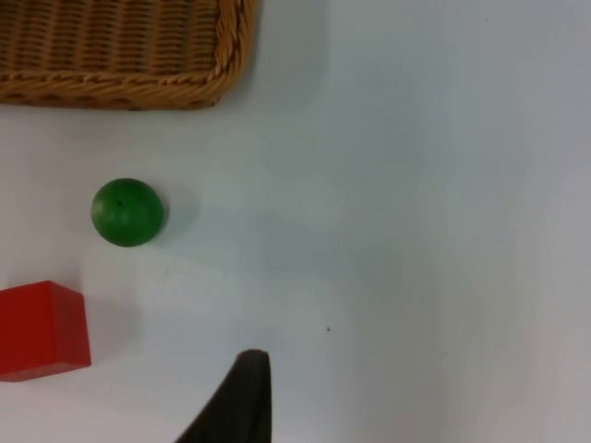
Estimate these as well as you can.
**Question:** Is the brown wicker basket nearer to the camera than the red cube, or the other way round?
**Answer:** red cube

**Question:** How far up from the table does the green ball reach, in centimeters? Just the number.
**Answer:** 4.1

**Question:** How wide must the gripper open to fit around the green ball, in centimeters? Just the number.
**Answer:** 4.3

